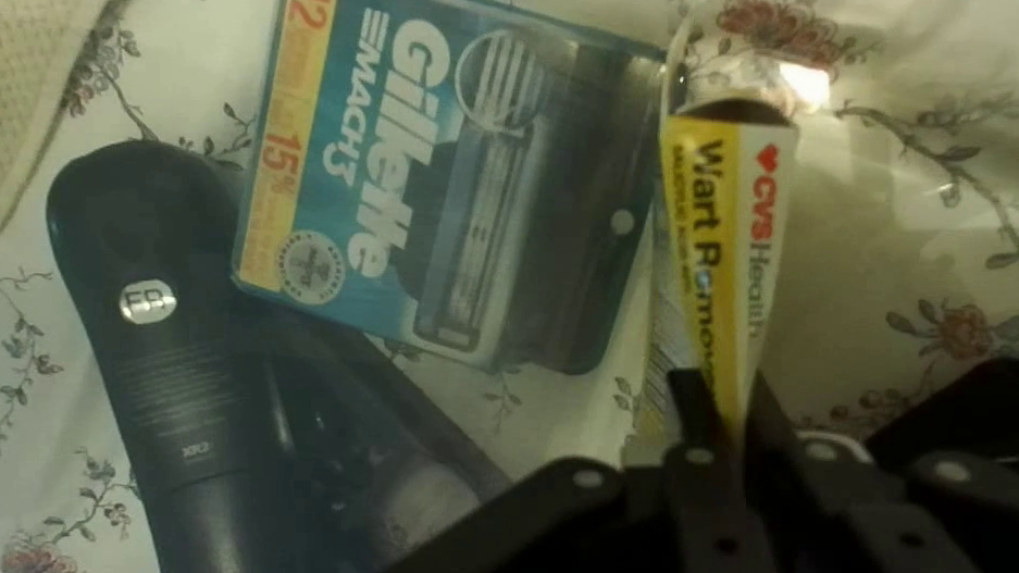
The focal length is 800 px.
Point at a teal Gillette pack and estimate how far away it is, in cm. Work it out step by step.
Pixel: (370, 152)
Endpoints: (405, 343), (490, 3)
Span in pixels = sqrt((490 - 405)^2 + (343 - 3)^2) = 350 px
True span ≈ 9.3 cm
Distance from the camera = focal length * true span / span in pixels = 800 * 9.3 / 350 = 21.3 cm
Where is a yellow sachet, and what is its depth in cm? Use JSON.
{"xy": [729, 239], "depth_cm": 14.4}
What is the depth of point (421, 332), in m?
0.222
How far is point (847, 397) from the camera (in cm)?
23.2
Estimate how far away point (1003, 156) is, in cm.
20.7
